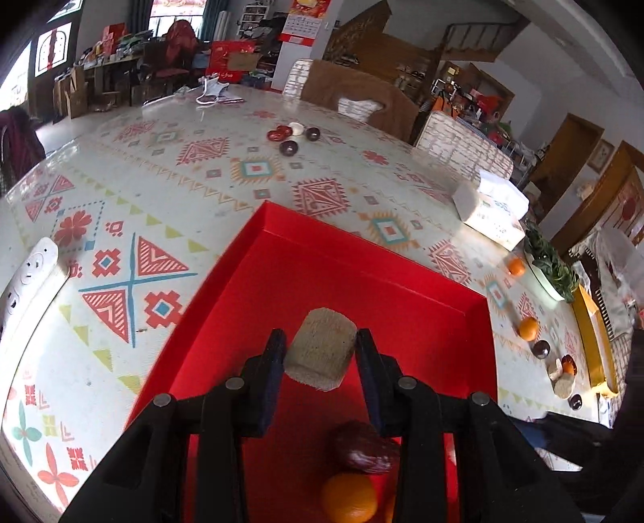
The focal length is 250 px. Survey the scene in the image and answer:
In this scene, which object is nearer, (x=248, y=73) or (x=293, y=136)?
(x=293, y=136)

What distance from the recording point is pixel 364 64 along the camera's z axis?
8.550 feet

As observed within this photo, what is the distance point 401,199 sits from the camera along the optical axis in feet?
1.135

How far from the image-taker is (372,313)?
0.202 metres

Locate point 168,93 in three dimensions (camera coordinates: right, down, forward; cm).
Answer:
(-188.4, -219.6, 202.2)

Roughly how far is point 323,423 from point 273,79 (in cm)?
277.1

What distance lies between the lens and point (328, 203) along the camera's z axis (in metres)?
0.282

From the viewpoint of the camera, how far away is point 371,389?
0.269 ft

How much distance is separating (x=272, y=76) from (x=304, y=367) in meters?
2.762

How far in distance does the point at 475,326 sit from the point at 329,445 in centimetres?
18.1

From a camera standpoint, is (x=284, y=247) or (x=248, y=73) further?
(x=248, y=73)

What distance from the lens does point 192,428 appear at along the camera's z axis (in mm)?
61

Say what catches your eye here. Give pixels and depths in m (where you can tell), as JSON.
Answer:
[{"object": "red tray", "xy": [362, 258], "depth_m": 0.215}, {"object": "orange", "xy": [348, 497]}, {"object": "dark red fruit", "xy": [364, 447], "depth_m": 0.110}, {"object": "tabletop", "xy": [121, 193], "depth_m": 0.202}, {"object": "tan cork-like block", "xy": [321, 354], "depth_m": 0.104}]

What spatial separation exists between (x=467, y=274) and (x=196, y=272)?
0.310 metres

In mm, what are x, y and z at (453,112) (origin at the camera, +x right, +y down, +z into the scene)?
(1401, -1684, 1950)

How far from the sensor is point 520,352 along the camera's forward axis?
0.231 metres

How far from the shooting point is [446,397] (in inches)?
2.74

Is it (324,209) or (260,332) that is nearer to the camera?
(260,332)
